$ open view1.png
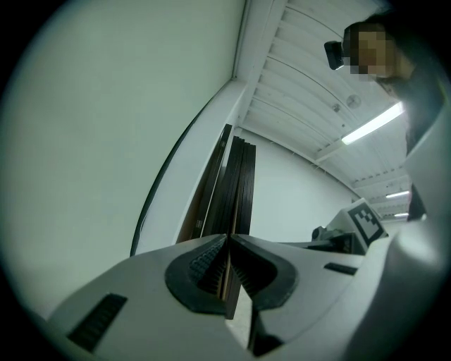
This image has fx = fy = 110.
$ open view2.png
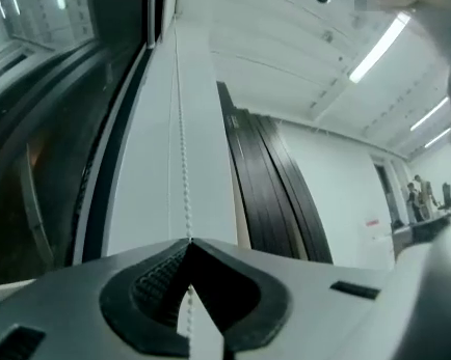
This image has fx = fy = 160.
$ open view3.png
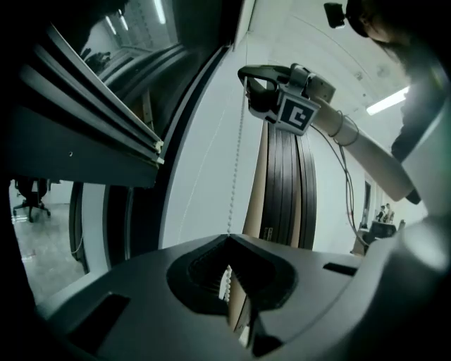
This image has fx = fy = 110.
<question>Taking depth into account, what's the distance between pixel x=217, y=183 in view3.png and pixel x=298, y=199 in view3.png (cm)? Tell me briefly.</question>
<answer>Close to 49.9 cm.</answer>
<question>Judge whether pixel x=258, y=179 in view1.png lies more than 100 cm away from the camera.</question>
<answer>yes</answer>
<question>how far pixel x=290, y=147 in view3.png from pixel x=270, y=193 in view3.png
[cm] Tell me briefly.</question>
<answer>34.7 cm or so.</answer>
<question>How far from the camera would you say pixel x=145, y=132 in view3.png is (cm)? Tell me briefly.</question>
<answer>Maybe 18.5 cm.</answer>
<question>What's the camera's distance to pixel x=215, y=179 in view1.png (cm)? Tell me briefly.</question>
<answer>The depth is 81.3 cm.</answer>
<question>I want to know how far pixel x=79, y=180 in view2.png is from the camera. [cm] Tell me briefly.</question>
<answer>Roughly 18.1 cm.</answer>
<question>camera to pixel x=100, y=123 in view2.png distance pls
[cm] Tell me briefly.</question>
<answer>Roughly 22.6 cm.</answer>
